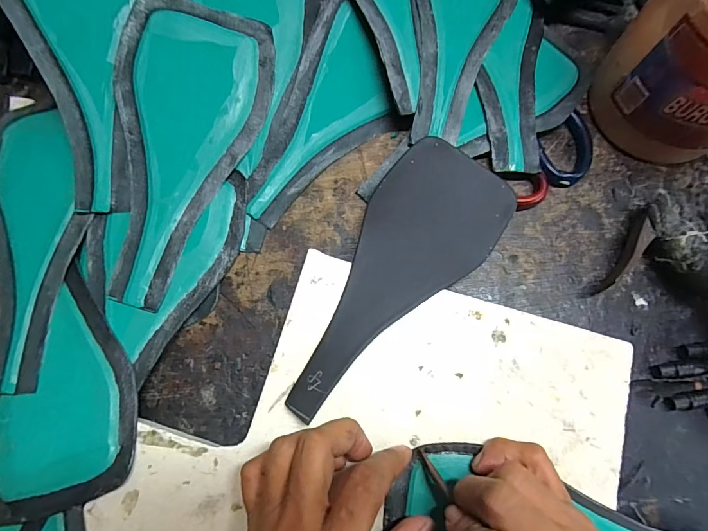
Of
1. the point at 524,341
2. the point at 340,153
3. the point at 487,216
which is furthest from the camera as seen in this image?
the point at 340,153

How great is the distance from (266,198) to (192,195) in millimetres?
53

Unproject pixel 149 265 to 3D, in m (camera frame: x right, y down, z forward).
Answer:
(-0.142, 0.000, 0.270)

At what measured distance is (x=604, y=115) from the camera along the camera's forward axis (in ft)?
0.995

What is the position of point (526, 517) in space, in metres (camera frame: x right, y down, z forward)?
(0.077, 0.113, 0.174)

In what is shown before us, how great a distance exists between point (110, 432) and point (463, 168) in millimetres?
287

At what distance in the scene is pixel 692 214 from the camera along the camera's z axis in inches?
10.10

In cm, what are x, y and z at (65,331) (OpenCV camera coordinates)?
(-19.1, 4.4, 25.8)

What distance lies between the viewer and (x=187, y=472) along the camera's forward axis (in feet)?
0.758

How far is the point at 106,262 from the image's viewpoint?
272 millimetres

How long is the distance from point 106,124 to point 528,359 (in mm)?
331

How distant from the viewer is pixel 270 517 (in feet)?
0.631

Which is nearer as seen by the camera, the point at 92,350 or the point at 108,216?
the point at 92,350

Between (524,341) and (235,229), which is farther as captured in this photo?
(235,229)

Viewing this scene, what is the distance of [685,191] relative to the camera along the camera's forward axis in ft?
0.863

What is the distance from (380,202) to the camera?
27.8 cm

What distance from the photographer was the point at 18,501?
0.228 m

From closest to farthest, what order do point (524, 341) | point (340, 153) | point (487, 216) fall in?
point (524, 341), point (487, 216), point (340, 153)

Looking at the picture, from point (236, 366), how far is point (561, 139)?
0.990ft

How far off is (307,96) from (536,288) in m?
0.220

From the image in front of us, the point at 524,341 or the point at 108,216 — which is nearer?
the point at 524,341

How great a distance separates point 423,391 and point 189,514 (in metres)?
0.154

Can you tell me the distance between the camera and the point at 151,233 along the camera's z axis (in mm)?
275
